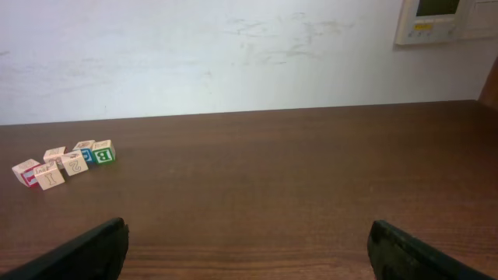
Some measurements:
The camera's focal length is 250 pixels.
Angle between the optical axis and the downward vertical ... 60 deg
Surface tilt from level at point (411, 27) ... 88 deg
